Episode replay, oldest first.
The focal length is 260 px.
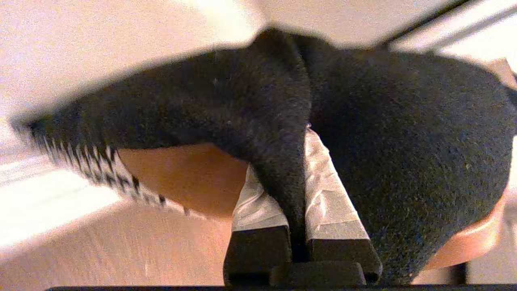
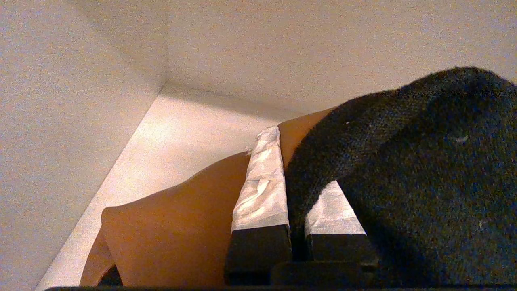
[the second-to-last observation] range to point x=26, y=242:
32 centimeters
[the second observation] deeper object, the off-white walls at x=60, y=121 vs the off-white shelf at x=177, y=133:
The off-white shelf
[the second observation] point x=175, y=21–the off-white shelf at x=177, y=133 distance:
19 centimeters
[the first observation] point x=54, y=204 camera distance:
30 centimeters
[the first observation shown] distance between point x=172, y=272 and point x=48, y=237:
18 centimeters
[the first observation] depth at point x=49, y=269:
33 centimeters
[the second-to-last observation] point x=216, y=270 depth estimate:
49 centimeters
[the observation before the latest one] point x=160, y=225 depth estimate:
44 centimeters
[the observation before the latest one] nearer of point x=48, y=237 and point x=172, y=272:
Point x=48, y=237
